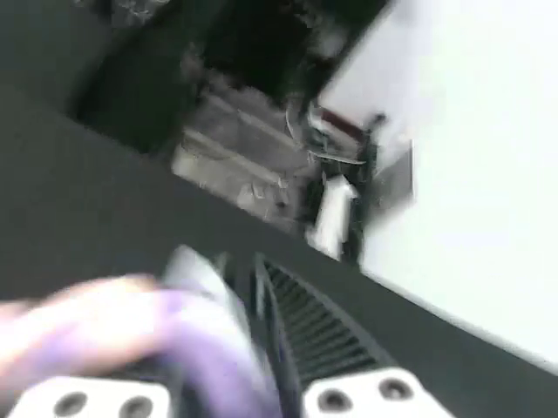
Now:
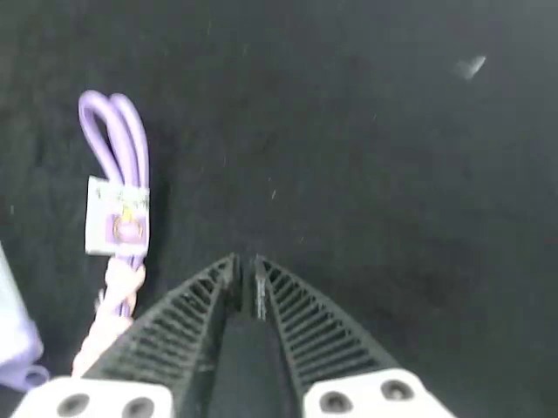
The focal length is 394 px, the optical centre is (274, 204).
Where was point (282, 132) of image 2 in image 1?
out of view
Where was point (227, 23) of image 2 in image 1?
hidden
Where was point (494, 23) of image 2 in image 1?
hidden
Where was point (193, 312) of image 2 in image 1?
on the gripper
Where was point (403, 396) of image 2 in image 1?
on the gripper
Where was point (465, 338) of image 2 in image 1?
out of view
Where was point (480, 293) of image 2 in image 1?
out of view
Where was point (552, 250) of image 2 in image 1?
out of view
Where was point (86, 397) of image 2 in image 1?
on the gripper
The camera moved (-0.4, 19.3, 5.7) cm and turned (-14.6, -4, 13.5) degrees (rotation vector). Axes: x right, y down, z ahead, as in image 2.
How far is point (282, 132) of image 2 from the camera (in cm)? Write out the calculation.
Match in image 1: out of view, so can't triangulate
Depth by eye ≈ 23.1 cm
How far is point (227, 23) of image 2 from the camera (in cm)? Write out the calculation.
Match in image 1: hidden, so can't triangulate
Depth by eye ≈ 25.6 cm
